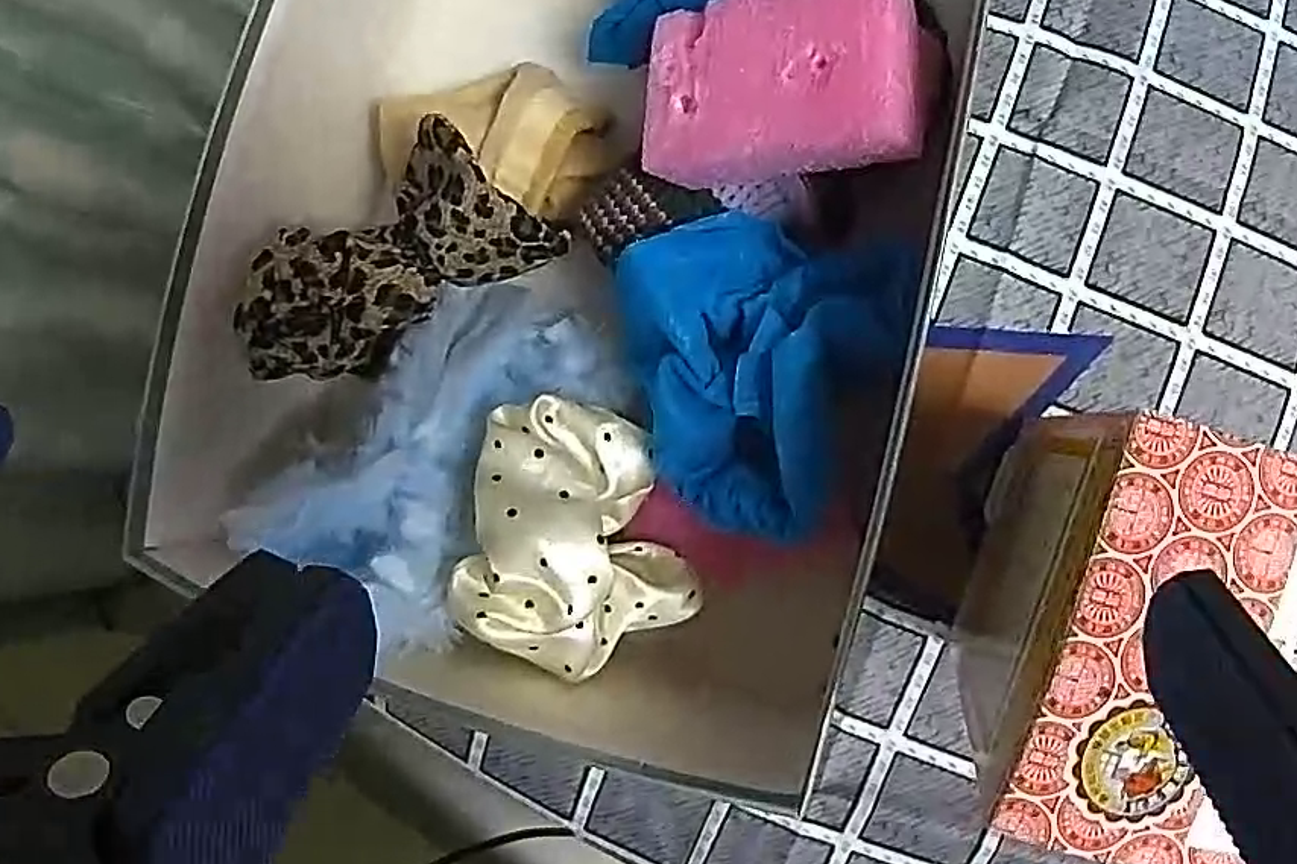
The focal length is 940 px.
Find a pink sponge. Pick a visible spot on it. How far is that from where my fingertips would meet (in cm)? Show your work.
Where the fingertips would meet: at (764, 562), depth ≈ 12.9 cm
Pink sponge: at (819, 73), depth ≈ 22.1 cm
Forward = object depth - fingertip depth = 22.1 - 12.9 = 9.2 cm
Right of the fingertips ≈ 1.4 cm
Down from the fingertips ≈ -9.2 cm
Distance = sqrt(forward^2 + right^2 + down^2) = sqrt(9.2^2 + 1.4^2 + (-9.2)^2) = 13.1 cm
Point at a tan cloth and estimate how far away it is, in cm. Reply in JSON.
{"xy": [539, 141], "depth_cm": 28.1}
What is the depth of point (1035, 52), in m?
0.298
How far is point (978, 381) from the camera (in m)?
0.288
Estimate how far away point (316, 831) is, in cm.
68.9
